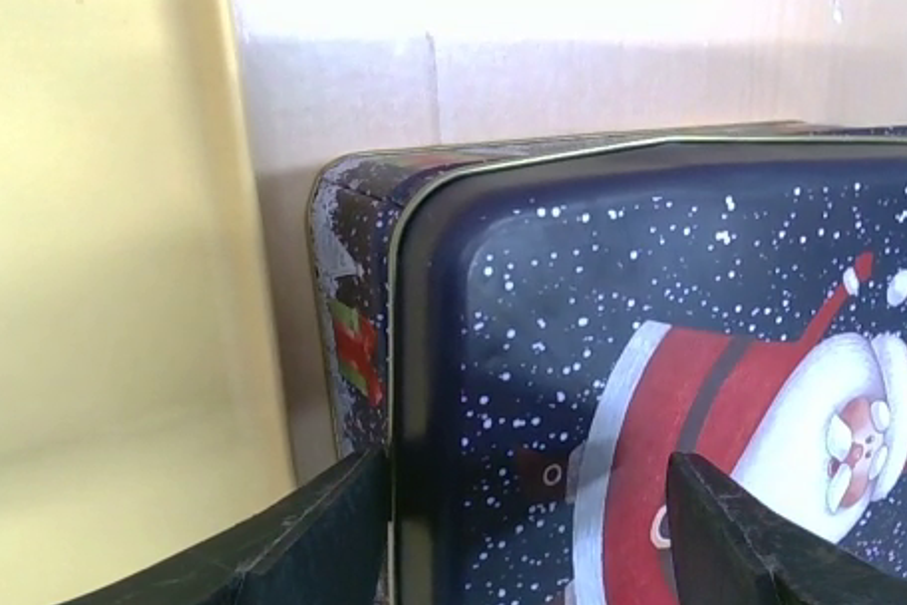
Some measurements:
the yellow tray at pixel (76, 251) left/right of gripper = Left.
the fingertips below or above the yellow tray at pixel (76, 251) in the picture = Below.
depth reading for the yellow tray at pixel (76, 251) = 148 millimetres.
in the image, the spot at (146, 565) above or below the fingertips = Below.
